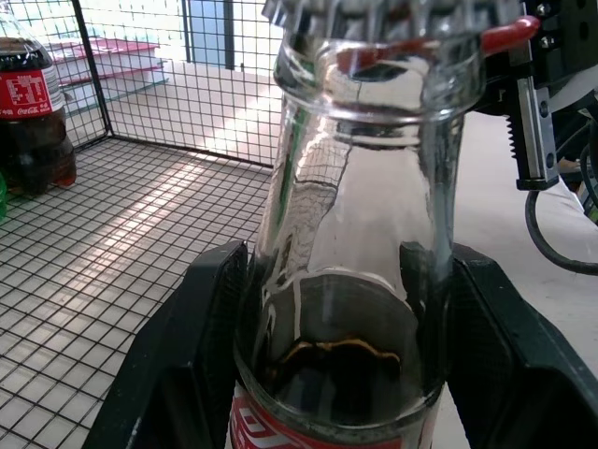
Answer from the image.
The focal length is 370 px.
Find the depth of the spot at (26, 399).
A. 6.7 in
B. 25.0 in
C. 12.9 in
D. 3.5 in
A

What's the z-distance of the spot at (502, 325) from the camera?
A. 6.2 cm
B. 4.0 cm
A

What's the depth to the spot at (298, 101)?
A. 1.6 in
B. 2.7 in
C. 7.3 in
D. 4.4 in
B

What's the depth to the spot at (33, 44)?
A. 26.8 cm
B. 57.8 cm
A

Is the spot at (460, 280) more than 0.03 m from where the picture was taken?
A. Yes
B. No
A

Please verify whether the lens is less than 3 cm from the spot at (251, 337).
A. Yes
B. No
B

